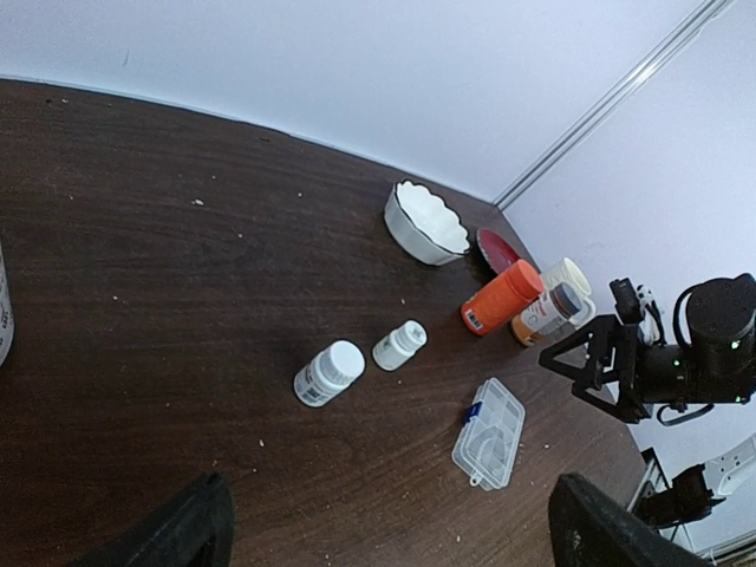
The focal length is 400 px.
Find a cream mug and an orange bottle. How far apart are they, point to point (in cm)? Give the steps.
Cream mug: pixel (562, 268), depth ≈ 71.5 cm
Orange bottle: pixel (515, 288), depth ≈ 47.0 cm
Offset in the image plane ≈ 18.5 cm
Depth offset = 71.5 - 47.0 = 24.5 cm
Total distance = √(offset in the image plane² + depth offset²) = √(18.5² + 24.5²) = 30.7 cm
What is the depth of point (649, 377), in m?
0.30
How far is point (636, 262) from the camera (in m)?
0.76
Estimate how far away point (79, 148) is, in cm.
28.8
